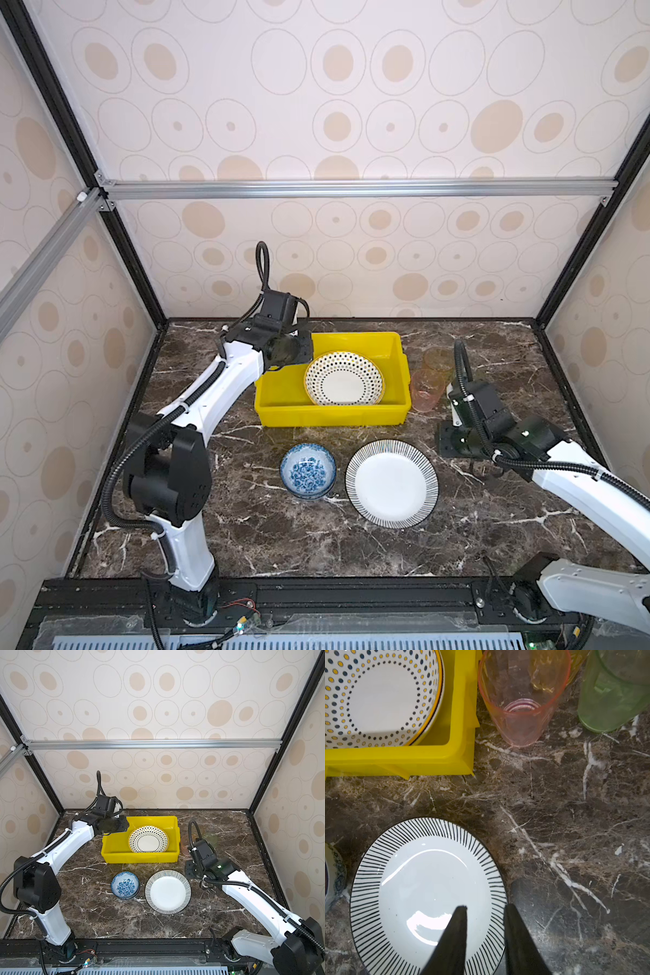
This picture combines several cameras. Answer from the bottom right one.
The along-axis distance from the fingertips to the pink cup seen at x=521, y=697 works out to 22.8 cm.
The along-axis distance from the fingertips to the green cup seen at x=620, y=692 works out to 12.0 cm.
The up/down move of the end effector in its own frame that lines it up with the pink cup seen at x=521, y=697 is 10.5 cm up.
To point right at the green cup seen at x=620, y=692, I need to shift 11.8 cm to the right and 10.2 cm up.
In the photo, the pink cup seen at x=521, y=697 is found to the right of the gripper.
